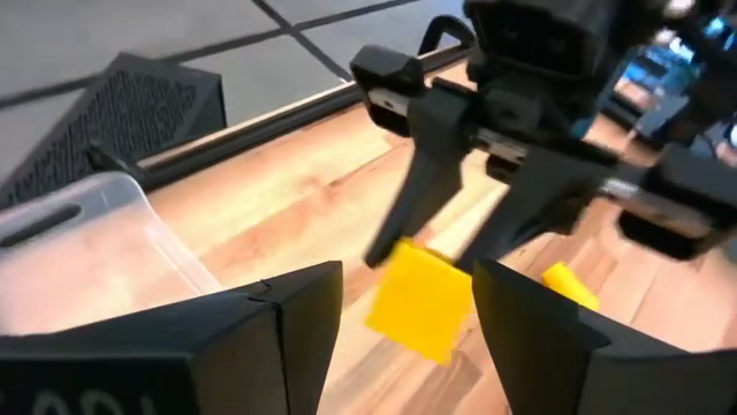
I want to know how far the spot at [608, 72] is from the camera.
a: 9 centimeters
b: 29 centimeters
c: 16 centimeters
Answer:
c
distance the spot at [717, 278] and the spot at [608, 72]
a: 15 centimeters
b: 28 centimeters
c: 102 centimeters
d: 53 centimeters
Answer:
d
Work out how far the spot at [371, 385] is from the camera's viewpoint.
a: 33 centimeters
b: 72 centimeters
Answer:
a
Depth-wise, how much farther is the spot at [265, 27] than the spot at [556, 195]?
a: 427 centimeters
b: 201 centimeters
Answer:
b
